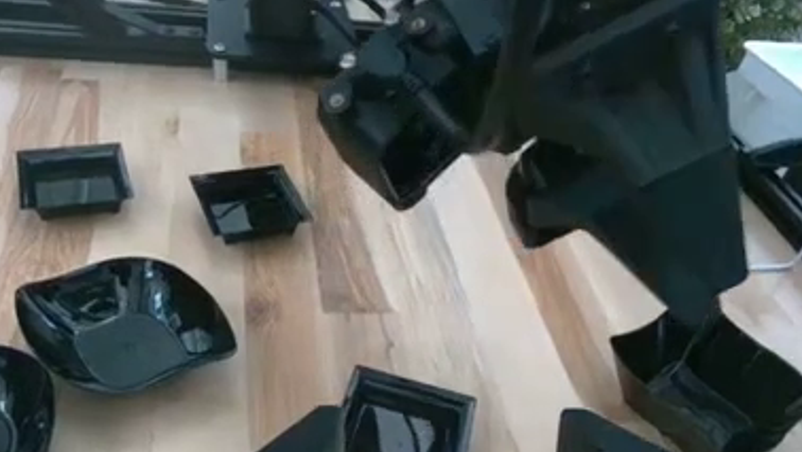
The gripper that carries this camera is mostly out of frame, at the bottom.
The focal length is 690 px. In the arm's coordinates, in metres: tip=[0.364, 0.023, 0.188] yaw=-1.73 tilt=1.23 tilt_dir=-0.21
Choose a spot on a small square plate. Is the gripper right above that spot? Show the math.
Small square plate: at (408, 438)
Spot straight below the gripper: below the image
Gap right in the image: about 0.023 m
Gap up in the image: about 0.142 m
Image right, in the arm's axes = (cos(yaw), sin(yaw)) = (cos(-1.73), sin(-1.73)) = (-0.159, -0.987)
Image up, in the arm's axes = (-sin(yaw), cos(yaw)) = (0.987, -0.159)
Move = gap right * image right + gap up * image up = 0.023 * (-0.159, -0.987) + 0.142 * (0.987, -0.159) = (0.136, -0.045) m
Goal = tip + move = (0.364, 0.023) + (0.136, -0.045) = (0.500, -0.022) m
Distance to move = sqrt(0.136^2 + (-0.045)^2) = 0.143 m
Lined up (within 0.02 m)? 0.143 >= 0.02, so no
